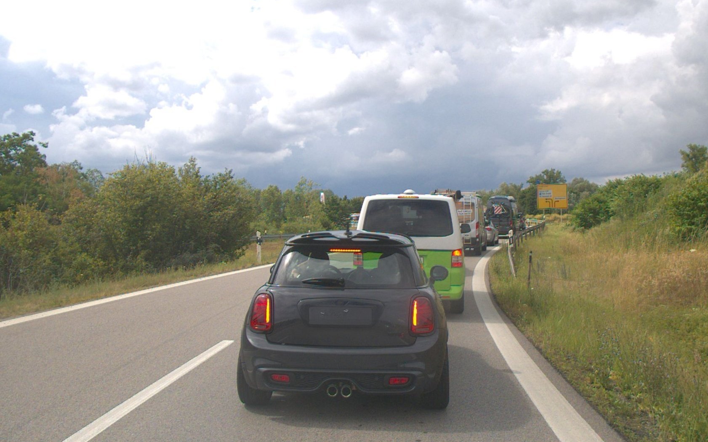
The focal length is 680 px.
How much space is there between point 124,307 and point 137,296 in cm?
180

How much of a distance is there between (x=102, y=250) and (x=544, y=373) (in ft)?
69.3

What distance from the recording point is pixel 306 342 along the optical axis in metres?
5.30

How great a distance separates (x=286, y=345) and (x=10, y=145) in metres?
76.1

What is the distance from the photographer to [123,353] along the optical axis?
25.8ft

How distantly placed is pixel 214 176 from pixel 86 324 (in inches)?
918

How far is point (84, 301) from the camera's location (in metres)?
12.9

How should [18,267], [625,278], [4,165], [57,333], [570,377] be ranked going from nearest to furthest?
[570,377] → [57,333] → [625,278] → [18,267] → [4,165]

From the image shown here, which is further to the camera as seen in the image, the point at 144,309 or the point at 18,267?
the point at 18,267

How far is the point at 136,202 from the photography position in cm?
2745

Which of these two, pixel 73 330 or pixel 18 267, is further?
pixel 18 267

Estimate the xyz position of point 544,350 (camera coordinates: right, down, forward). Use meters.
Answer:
(2.30, 1.49, 8.15)

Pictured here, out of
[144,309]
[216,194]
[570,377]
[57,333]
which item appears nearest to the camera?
[570,377]

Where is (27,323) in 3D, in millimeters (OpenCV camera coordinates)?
(-4841, 1446, 10202)

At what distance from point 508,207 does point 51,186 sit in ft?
154

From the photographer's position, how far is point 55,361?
292 inches

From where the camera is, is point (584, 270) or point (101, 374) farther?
point (584, 270)

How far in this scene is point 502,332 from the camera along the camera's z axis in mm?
9355

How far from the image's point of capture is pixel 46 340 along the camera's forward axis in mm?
8563

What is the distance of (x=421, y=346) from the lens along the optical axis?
204 inches

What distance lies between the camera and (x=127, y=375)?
22.3ft

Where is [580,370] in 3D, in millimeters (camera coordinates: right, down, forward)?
(2427, 1531, 7239)

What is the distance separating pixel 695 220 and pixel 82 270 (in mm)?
21157
